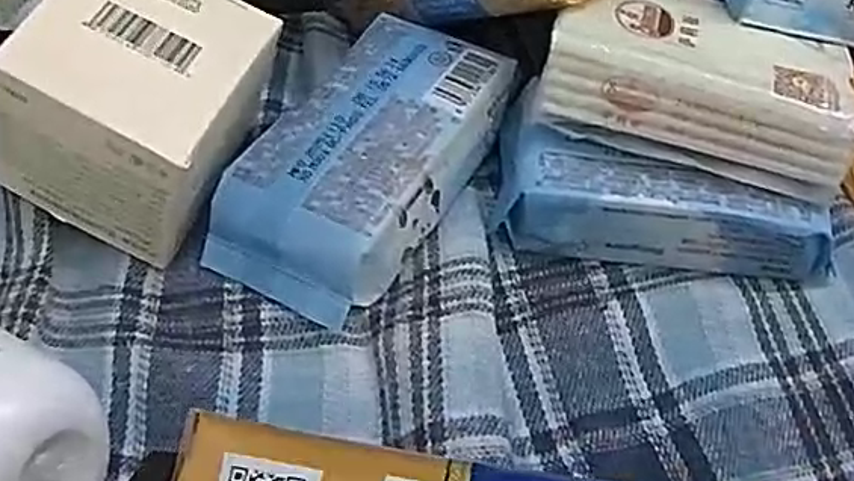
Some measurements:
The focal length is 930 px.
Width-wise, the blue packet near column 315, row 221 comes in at 1.7 inches.
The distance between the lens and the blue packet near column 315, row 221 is 7.5 inches.
